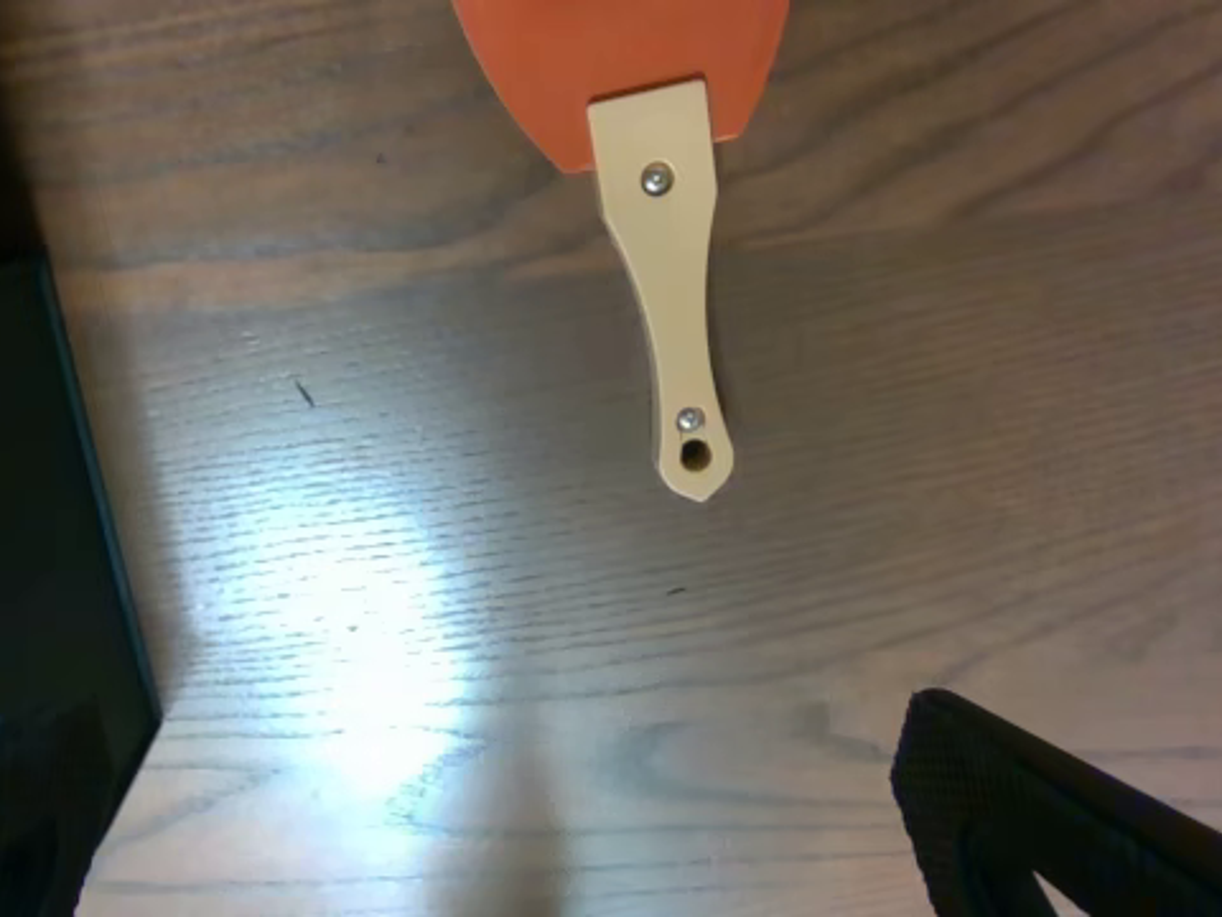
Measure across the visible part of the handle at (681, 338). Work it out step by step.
Actual size ≈ 12.6 cm
Edge pixels: (645, 93), (705, 498)
Apparent size = √((705 − 645)² + (498 − 93)²) = 409 px
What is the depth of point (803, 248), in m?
0.26
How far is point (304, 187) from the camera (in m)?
0.25
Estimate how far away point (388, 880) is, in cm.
35.2
